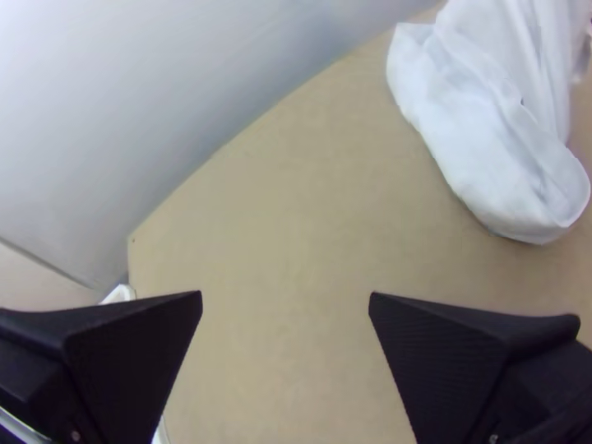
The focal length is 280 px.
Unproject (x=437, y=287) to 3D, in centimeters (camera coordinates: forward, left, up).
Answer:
(23.5, -13.1, -6.0)

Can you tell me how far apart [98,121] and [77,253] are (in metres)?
0.416

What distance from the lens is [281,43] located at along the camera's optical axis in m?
0.528

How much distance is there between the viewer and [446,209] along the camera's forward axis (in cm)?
26.4

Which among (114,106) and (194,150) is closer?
(114,106)

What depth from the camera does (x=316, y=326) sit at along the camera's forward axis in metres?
0.272

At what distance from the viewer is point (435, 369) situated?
2.48 inches

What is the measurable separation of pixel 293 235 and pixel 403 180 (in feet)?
0.476

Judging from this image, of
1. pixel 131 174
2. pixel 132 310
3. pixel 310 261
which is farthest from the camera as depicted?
pixel 131 174

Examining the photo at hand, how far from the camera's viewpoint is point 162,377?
0.229 feet

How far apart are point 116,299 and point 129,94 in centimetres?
41.2

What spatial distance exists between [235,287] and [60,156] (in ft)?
1.708

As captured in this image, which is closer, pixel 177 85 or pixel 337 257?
pixel 337 257

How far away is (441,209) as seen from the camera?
0.267m

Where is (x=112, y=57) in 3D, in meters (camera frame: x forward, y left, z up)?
(0.394, 0.350, 0.321)

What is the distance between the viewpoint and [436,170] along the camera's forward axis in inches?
11.39

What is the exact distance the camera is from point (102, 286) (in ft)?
2.503

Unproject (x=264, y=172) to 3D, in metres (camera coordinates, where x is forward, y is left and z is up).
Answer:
(0.419, 0.047, 0.075)

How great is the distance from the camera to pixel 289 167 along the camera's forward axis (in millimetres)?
400

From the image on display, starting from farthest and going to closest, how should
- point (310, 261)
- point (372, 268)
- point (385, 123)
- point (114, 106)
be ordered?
point (114, 106) > point (385, 123) > point (310, 261) > point (372, 268)

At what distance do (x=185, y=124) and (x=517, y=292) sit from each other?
0.643 metres

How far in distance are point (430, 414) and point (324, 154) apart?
0.349 m

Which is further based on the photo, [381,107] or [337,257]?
[381,107]
